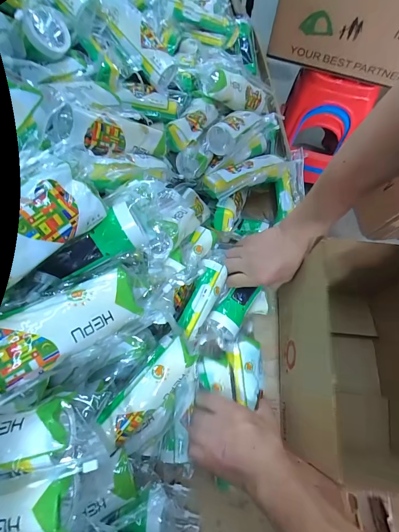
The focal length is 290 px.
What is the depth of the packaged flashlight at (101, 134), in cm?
39.5
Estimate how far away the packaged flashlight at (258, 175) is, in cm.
53.5
